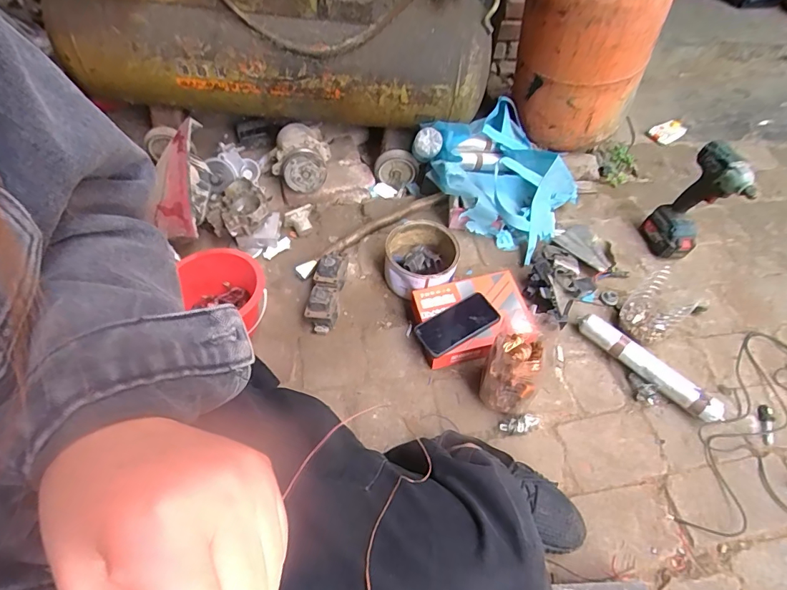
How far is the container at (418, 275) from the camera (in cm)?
91.4
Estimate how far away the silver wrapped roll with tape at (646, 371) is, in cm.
81.3
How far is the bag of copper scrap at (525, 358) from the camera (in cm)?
74.6
